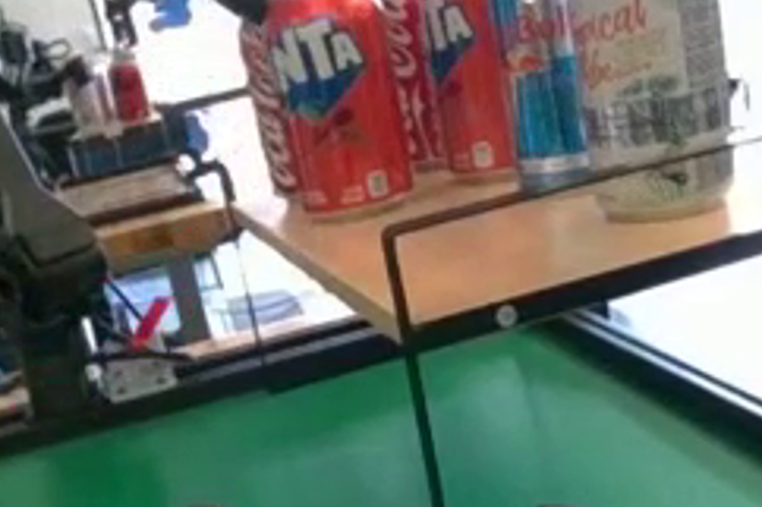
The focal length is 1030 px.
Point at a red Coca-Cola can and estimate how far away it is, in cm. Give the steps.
Pixel: (329, 42)
Edge pixels: (288, 110), (396, 88)
Size in the image = √((396 − 288)² + (110 − 88)²) = 110 px
Real size ≈ 6.0 cm
Distance from the camera = focal length × real size / size in the image = 1030 × 6.0 / 110 = 56.2 cm
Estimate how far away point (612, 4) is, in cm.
40.9
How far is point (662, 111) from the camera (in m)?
0.413
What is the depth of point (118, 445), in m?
0.794
